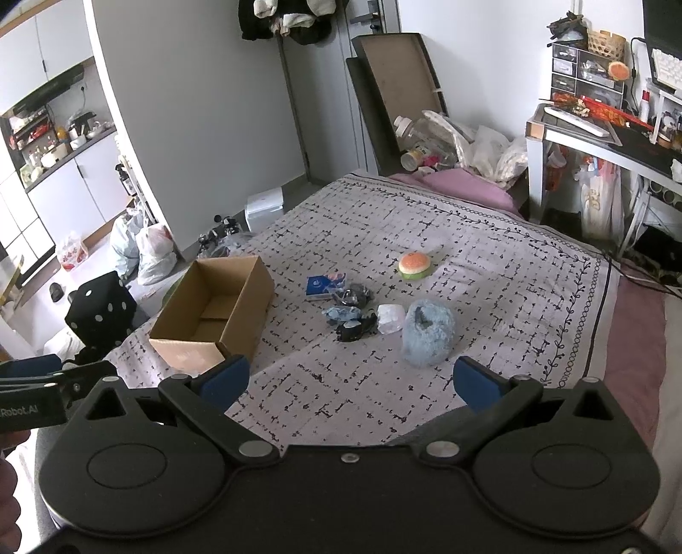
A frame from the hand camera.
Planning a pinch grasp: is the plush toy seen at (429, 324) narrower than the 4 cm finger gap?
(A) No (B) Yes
(A) No
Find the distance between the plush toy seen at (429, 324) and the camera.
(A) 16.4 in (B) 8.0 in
(A) 16.4 in
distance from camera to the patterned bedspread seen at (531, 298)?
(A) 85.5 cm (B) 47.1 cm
(B) 47.1 cm
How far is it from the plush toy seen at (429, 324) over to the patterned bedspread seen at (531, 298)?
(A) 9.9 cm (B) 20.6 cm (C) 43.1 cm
(B) 20.6 cm
